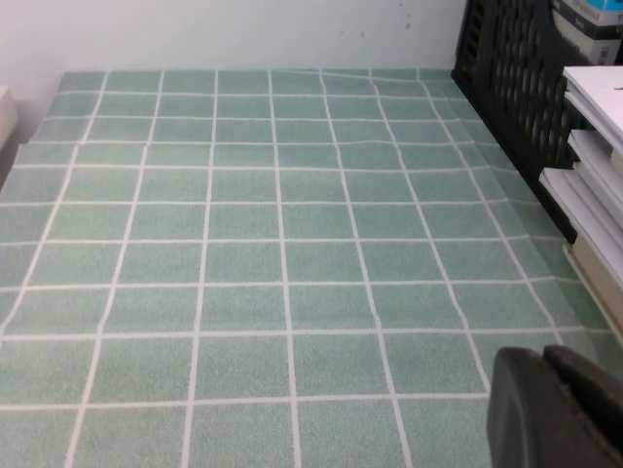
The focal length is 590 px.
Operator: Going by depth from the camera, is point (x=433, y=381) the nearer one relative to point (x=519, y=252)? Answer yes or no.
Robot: Yes.
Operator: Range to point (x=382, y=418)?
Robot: 28.0 centimetres.
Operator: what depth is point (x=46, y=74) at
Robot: 54.0 centimetres.
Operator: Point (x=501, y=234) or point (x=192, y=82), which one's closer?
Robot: Point (x=501, y=234).
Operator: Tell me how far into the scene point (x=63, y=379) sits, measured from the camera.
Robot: 28.8 centimetres.
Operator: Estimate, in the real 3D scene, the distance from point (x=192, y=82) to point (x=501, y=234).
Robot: 31.0 centimetres.
